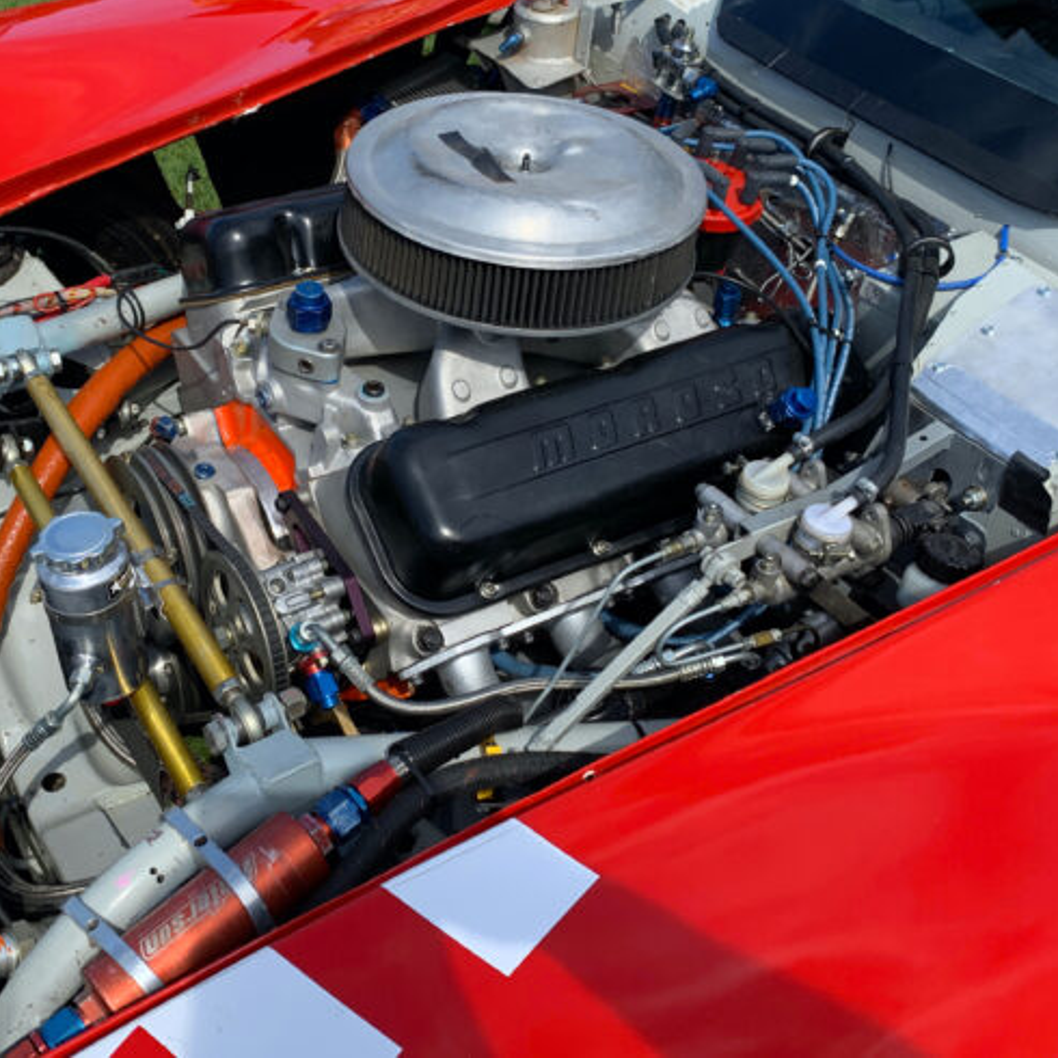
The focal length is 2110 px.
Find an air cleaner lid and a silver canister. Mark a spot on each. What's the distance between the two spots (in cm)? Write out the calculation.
Air cleaner lid: pixel (527, 180), depth ≈ 202.3 cm
Silver canister: pixel (91, 601), depth ≈ 185.7 cm
Difference across the image ≈ 55.5 cm
Depth difference = 202.3 − 185.7 = 16.6 cm
Distance = √(difference across the image² + depth difference²) = √(55.5² + 16.6²) = 57.9 cm
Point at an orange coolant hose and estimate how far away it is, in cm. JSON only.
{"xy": [7, 571], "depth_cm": 224.8}
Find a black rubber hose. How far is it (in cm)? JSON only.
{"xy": [910, 275], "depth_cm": 211.6}
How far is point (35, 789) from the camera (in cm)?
217.8
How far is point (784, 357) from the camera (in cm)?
214.5
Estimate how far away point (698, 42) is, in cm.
260.0
